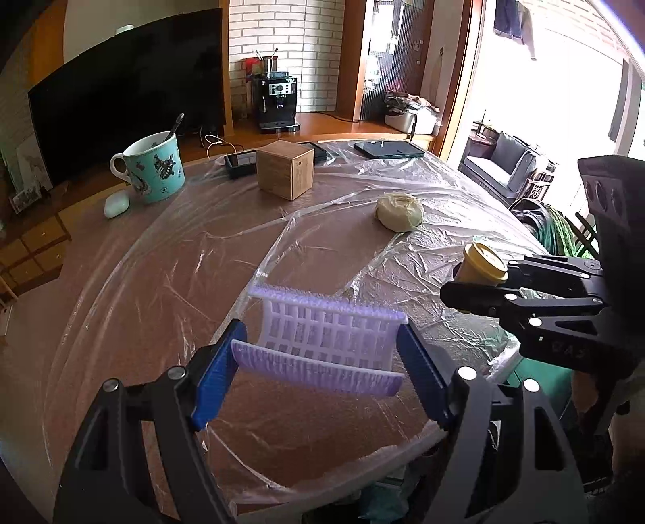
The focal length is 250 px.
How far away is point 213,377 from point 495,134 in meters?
3.24

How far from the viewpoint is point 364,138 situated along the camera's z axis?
1.36m

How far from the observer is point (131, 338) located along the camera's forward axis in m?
0.16

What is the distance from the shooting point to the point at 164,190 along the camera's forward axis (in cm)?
28.4

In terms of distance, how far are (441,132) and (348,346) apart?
1893 mm

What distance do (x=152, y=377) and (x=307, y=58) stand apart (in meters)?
1.91

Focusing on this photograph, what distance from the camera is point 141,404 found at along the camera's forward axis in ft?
0.18

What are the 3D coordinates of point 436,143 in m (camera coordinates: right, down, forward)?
(0.866, -0.888, 1.537)

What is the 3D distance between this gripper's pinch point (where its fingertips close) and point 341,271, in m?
0.10

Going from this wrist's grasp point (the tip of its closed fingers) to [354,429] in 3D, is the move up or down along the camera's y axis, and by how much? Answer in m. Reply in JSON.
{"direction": "down", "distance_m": 0.075}

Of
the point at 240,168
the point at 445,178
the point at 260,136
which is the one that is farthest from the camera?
the point at 260,136

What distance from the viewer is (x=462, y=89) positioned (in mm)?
1170

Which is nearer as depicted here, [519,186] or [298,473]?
[298,473]

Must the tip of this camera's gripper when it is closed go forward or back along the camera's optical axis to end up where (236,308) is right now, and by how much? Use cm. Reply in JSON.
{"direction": "forward", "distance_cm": 6.2}

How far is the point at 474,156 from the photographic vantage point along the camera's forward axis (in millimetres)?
2027

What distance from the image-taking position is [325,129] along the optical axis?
51.83 inches

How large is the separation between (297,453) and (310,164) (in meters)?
0.30

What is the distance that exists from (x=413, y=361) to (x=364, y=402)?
0.272 feet

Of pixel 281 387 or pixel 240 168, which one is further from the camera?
pixel 240 168

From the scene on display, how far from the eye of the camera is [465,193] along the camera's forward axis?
1.167ft

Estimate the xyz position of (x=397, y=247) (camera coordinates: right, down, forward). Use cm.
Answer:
(8.2, -1.7, 25.4)

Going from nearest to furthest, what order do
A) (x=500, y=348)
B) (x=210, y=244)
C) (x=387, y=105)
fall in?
(x=500, y=348), (x=210, y=244), (x=387, y=105)

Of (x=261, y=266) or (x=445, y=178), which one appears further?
(x=445, y=178)

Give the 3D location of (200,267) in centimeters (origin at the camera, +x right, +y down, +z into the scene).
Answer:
(-11.4, 0.3, 21.8)

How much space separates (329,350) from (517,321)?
101mm

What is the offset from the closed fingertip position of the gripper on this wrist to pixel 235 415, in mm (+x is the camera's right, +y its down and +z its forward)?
(-56, 67, 5)

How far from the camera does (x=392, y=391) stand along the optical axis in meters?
0.08
